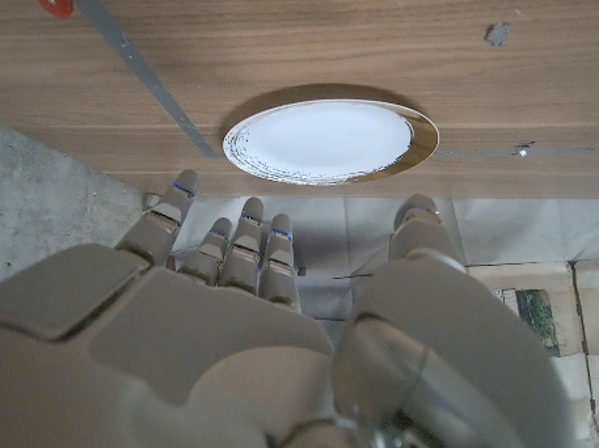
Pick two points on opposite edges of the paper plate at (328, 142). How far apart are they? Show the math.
Real size: about 25.0 cm
Edge pixels: (224, 142), (437, 142)
Apparent size = 437 - 224 = 213 px
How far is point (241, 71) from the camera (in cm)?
24.8
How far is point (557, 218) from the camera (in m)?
0.65
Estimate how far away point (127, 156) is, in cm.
45.4
